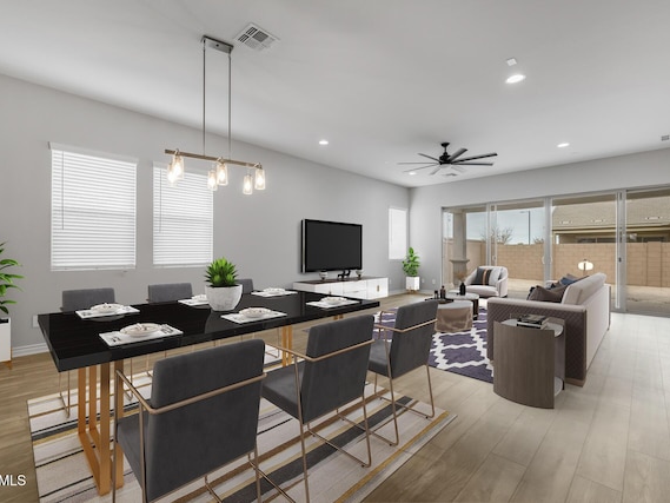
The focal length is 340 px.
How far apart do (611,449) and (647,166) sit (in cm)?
608

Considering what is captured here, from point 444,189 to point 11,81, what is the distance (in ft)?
26.2

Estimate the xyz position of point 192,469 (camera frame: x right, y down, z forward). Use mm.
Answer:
(-529, 805, 1248)

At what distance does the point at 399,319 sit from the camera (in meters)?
2.14

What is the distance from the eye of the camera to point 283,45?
2890mm

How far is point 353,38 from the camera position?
9.23ft

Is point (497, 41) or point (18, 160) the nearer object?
point (497, 41)

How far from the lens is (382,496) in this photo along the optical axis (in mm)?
1690

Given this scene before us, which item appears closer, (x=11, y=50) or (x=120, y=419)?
(x=120, y=419)

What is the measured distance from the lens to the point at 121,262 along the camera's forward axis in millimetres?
4164

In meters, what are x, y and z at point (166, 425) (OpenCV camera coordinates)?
(-0.59, 0.61, 1.17)

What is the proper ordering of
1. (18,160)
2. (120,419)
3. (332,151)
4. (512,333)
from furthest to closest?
(332,151) → (18,160) → (512,333) → (120,419)

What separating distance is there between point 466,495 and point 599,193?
6997 mm

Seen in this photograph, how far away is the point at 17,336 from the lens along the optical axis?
3520 mm

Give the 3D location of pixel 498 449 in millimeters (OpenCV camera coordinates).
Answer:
(973, 1184, 2110)

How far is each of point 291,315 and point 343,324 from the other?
2.05 ft

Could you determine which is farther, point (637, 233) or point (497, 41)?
point (637, 233)

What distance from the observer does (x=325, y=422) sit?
2380 mm

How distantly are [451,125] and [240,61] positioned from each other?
296 cm

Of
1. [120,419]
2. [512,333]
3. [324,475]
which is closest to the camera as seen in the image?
[120,419]

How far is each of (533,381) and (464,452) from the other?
3.23 feet

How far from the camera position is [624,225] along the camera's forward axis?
652 centimetres

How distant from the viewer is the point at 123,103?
4010 mm
